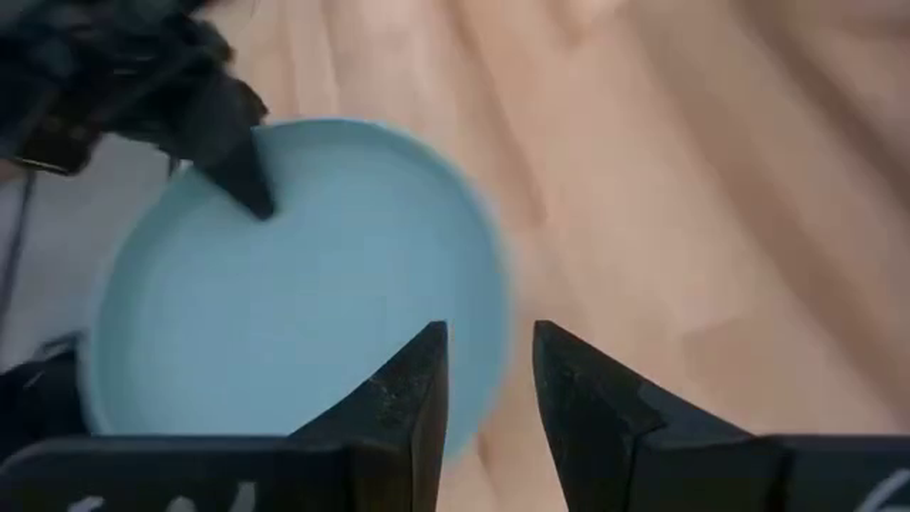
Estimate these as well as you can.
Operator: Along the line the hand is pointing, how far ahead of the fingertips does the plate at <306, 285> lie in millimeters? Return JSON.
Robot: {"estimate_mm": 126}
Operator: Where does the plate at <306, 285> sit, left or right, with respect to the gripper? Return JSON.
Robot: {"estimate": "left"}
